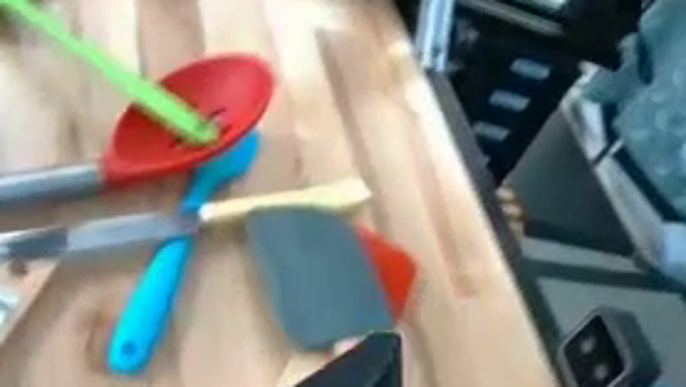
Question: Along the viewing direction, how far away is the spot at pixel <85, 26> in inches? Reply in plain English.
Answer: From the viewpoint of this photo, the spot at pixel <85, 26> is 21.2 in away.

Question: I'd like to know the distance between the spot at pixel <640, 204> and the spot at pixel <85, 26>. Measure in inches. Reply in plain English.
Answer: The spot at pixel <640, 204> and the spot at pixel <85, 26> are 98.6 in apart.

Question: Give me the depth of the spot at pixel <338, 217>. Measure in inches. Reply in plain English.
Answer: In this image, the depth of the spot at pixel <338, 217> is roughly 18.1 in.

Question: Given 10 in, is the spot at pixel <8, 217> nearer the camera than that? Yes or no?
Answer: no

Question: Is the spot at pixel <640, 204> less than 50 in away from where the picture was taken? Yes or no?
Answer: no

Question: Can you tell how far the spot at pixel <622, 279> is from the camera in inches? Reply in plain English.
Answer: The spot at pixel <622, 279> lies at roughly 90.3 in from the camera.

